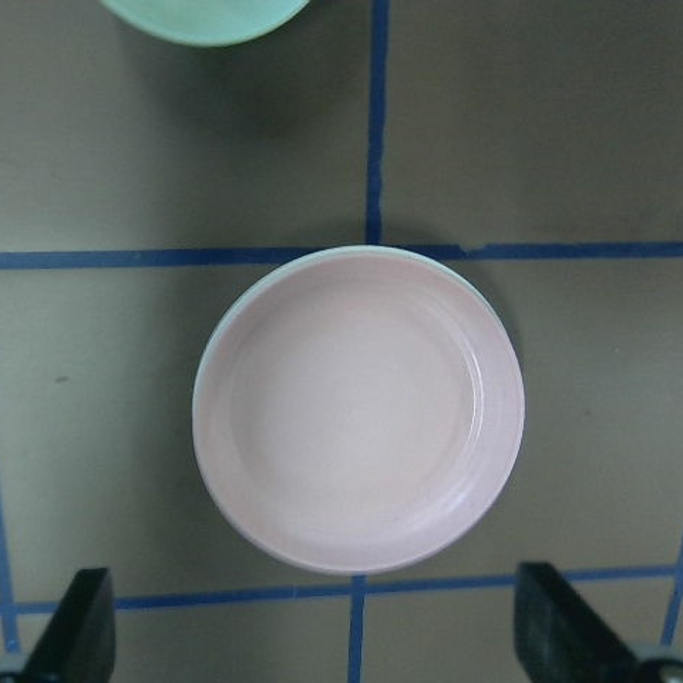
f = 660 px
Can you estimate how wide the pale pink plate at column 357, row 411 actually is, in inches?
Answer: The estimated width of the pale pink plate at column 357, row 411 is 8.0in.
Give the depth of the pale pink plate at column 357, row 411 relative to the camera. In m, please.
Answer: The pale pink plate at column 357, row 411 is at a depth of 0.422m.
